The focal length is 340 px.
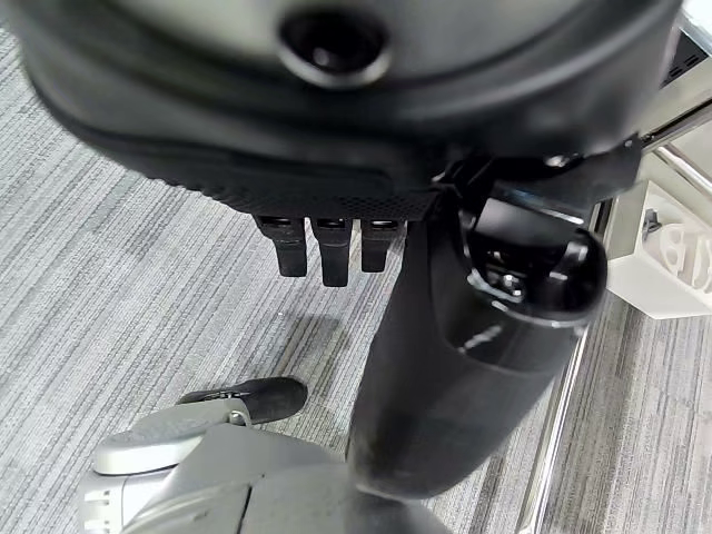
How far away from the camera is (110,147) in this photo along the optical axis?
2.36 inches

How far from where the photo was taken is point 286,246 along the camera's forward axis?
0.432 ft

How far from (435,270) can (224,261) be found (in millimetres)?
613

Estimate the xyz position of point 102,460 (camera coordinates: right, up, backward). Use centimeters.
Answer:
(-18.3, -12.3, -23.0)

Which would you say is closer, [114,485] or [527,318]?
[527,318]

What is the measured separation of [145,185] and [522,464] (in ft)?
3.003

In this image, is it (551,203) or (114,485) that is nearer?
(551,203)

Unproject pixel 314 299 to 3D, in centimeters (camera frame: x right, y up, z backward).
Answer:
(-11.3, -4.0, -65.1)

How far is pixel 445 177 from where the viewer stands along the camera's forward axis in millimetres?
67

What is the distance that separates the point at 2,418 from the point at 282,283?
444 millimetres

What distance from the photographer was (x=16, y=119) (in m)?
0.556

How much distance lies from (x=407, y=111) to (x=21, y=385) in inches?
28.04

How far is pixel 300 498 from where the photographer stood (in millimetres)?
132

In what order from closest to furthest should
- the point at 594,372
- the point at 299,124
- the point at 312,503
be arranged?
the point at 299,124 → the point at 312,503 → the point at 594,372

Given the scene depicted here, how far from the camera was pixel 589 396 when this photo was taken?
808mm

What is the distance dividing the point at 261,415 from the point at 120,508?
1.050 feet

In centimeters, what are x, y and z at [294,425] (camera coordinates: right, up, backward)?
(-13.9, -25.9, -59.9)

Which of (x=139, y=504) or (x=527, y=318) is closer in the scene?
(x=527, y=318)

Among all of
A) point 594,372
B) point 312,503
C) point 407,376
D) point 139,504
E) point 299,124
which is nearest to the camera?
point 299,124

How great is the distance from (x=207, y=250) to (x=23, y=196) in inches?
11.26

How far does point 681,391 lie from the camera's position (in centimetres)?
90.8

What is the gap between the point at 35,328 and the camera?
1.689ft

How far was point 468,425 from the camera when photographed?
76mm
